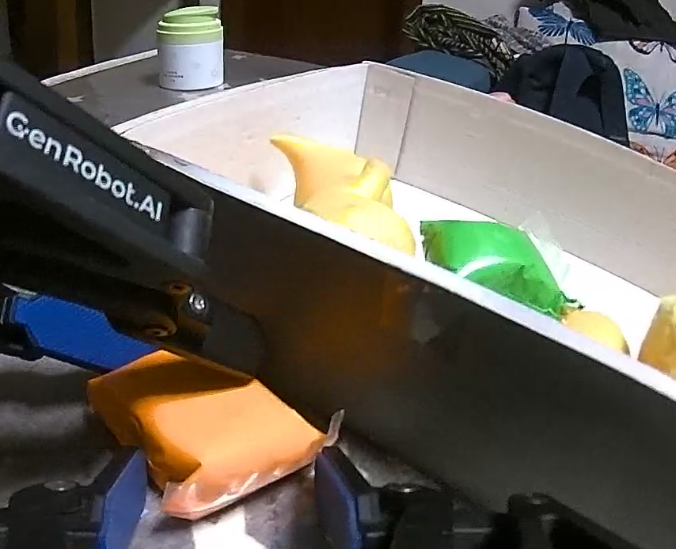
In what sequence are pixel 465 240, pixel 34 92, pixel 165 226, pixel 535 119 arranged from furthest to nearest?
pixel 535 119 → pixel 465 240 → pixel 165 226 → pixel 34 92

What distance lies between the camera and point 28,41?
3.15m

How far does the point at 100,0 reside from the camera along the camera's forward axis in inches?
97.41

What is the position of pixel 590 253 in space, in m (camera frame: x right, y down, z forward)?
(0.141, -0.013, 0.305)

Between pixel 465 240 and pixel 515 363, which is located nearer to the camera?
pixel 515 363

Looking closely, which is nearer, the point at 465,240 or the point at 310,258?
the point at 310,258

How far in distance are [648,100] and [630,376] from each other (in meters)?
1.54

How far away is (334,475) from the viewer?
11.2 cm

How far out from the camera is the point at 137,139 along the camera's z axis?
0.21 metres

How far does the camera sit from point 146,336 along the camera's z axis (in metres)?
0.14

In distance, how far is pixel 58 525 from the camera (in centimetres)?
7.5

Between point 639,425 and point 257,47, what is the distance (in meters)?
2.56

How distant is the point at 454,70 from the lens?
1342 mm

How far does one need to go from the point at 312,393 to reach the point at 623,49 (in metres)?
1.55

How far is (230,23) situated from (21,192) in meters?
2.50

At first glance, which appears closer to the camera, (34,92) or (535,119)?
(34,92)

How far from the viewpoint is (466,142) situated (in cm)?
32.3

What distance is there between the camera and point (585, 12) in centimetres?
145.3

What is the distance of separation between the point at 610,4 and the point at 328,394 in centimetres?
168.1

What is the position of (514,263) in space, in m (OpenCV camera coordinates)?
(0.071, -0.005, 0.230)

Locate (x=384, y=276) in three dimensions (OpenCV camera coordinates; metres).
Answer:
(0.012, 0.000, 0.150)

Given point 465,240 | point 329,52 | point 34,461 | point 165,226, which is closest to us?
point 165,226
